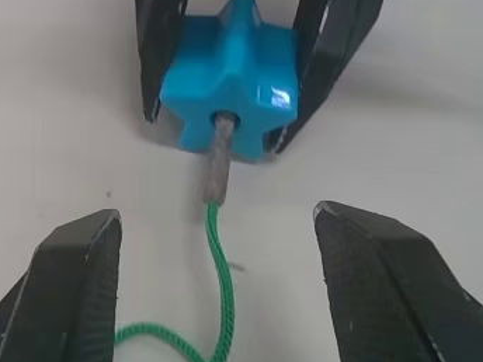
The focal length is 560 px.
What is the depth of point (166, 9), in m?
0.130
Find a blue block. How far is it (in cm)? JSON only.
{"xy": [233, 62], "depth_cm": 12.5}
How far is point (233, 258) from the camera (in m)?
0.128
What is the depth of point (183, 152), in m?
0.145
